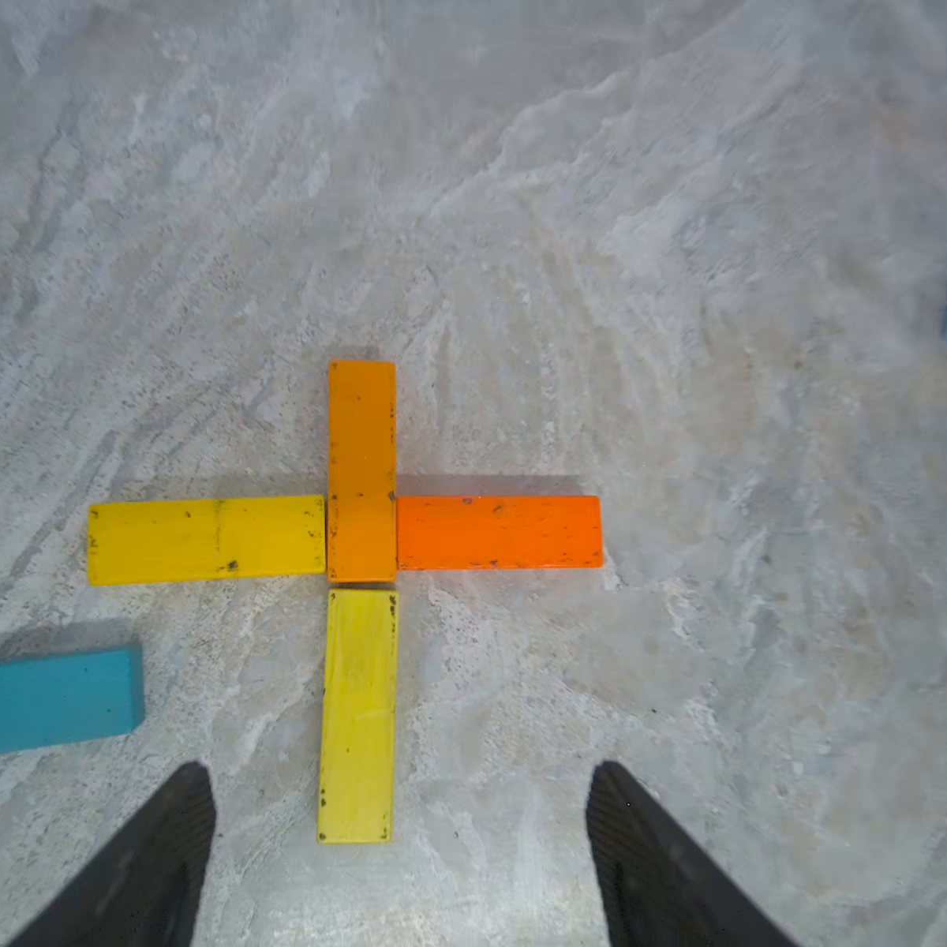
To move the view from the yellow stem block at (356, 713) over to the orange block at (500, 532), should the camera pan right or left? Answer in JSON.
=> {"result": "right"}
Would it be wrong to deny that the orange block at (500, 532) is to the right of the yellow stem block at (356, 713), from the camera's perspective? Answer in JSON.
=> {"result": "yes"}
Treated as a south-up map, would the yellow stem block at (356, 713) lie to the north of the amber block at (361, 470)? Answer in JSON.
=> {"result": "yes"}
